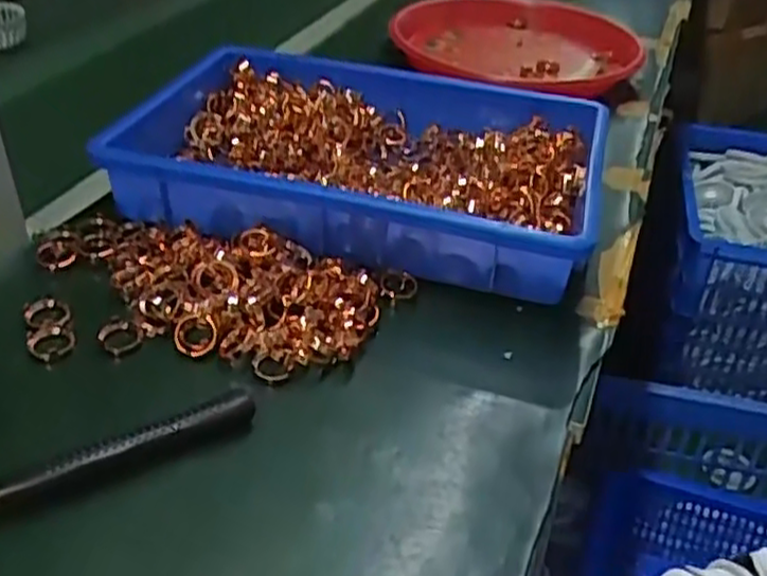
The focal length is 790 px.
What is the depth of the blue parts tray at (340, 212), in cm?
63.0
